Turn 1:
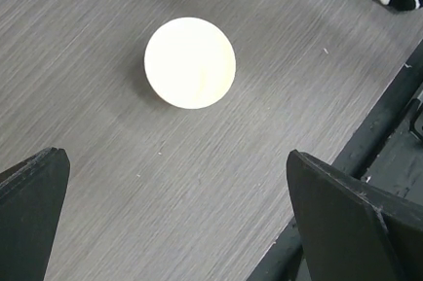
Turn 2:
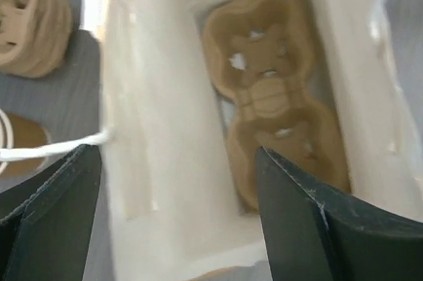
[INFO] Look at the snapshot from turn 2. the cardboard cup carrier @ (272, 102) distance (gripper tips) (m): 0.231
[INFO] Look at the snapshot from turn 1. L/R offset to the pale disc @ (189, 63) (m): right 0.009
